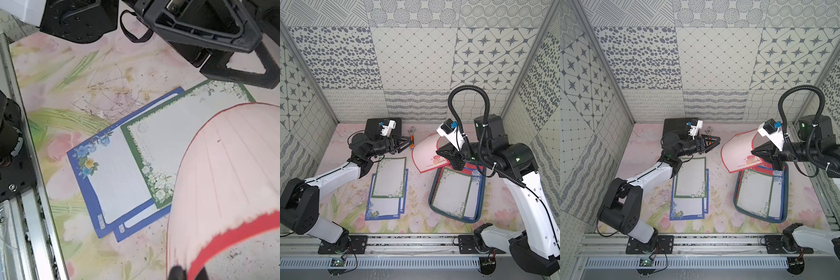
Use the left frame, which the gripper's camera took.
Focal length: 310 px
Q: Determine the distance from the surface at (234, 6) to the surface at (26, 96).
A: 22.6 inches
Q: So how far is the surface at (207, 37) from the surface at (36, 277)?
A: 18.1 inches
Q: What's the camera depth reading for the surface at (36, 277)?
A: 21.0 inches
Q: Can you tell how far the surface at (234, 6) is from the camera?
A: 8.1 inches
